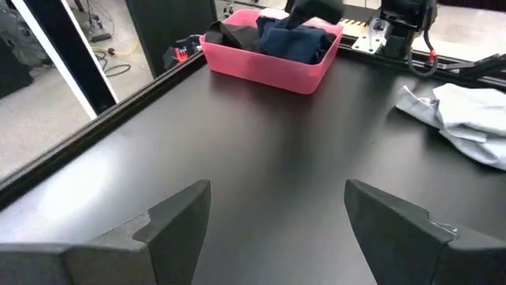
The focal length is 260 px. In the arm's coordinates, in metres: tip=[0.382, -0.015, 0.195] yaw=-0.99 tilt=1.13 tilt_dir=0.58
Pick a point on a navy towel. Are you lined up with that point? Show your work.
Navy towel: pixel (296, 39)
Spot straight below the gripper: below the picture
Offset right in the picture ≈ 0.060 m
Offset up in the picture ≈ 0.380 m
Picture right, in the arm's axes = (cos(yaw), sin(yaw)) = (cos(-0.99), sin(-0.99)) = (0.549, -0.836)
Picture up, in the arm's axes = (-sin(yaw), cos(yaw)) = (0.836, 0.549)
Move = offset right × picture right + offset up × picture up = 0.060 × (0.549, -0.836) + 0.380 × (0.836, 0.549) = (0.351, 0.158) m
Target = tip + move = (0.382, -0.015) + (0.351, 0.158) = (0.733, 0.143) m
Length of the move = √(0.351² + 0.158²) = 0.385 m
Lined up (within 0.02 m)? 0.385 ≥ 0.02, so no
